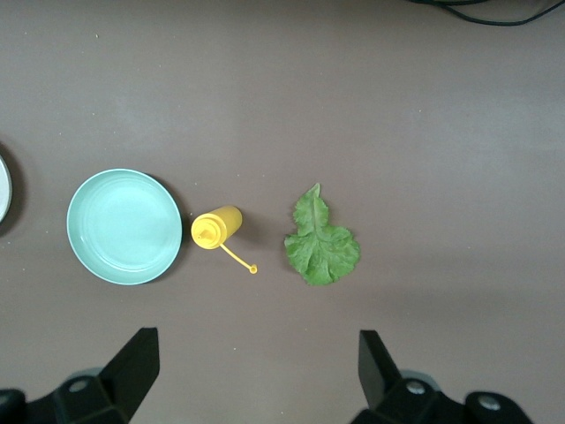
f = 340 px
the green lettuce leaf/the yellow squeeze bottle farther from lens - The green lettuce leaf
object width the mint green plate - 200mm
